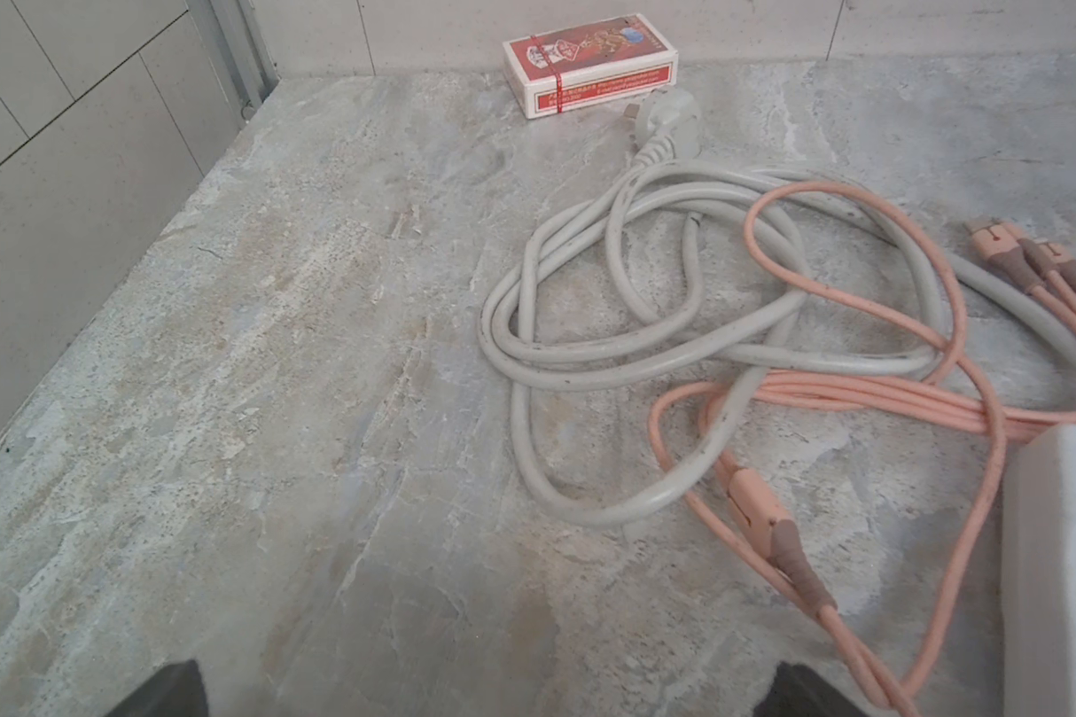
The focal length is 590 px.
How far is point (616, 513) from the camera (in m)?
0.158
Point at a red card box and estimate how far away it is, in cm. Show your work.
Pixel: (589, 67)
Edges: (515, 81), (673, 47)
Size in the image = sqrt((673 - 515)**2 + (81 - 47)**2) = 162 px
Real size ~ 9.2 cm
Distance = focal length * real size / size in the image = 590 * 9.2 / 162 = 33.5 cm
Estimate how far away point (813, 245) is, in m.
0.250
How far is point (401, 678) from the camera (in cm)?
16.7
